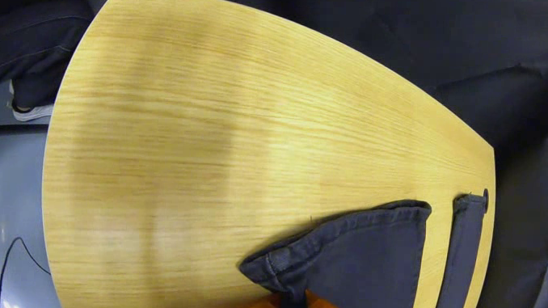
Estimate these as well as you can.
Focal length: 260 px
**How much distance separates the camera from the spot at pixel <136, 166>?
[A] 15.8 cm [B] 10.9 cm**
B

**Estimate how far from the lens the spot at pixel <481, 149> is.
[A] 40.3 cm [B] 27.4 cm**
A

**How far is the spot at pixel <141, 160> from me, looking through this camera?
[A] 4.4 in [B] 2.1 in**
A

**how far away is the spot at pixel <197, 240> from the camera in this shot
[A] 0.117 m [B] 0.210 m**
A

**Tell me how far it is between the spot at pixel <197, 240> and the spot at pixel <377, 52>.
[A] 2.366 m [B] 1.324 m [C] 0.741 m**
C

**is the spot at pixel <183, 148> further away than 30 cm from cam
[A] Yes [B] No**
B

